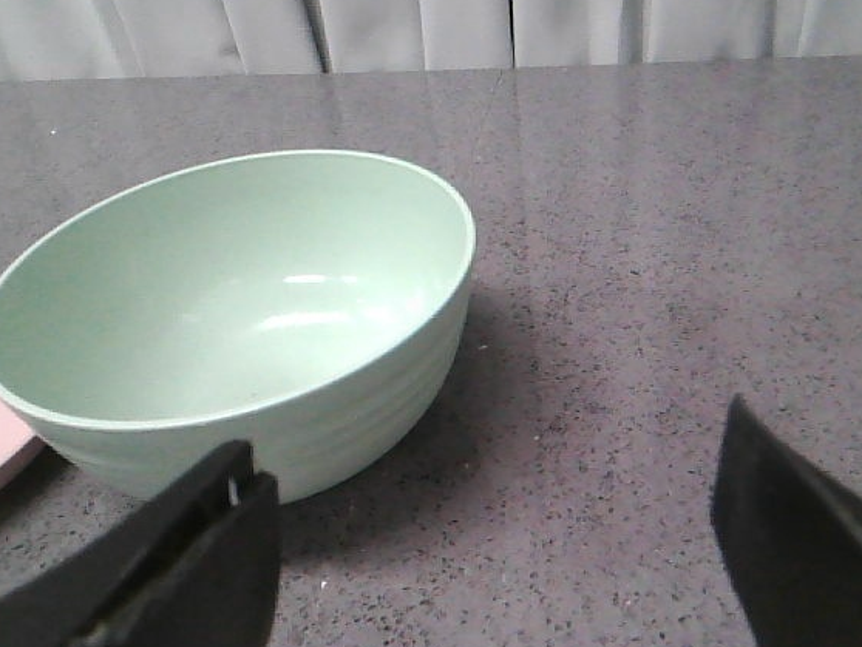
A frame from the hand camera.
Where would you grab the bowl located at (266, 298), its right or left side, to pull it in toward the middle of the image? Answer: right
With the gripper at the image centre, which of its sides is more likely to bump the pink plate located at (8, 460), left or right? Answer: left
A vertical line starts at the photo's centre and slides sideways. To cross the pink plate located at (8, 460) before reaching a side edge, which way should it slide, left or right? Answer: left
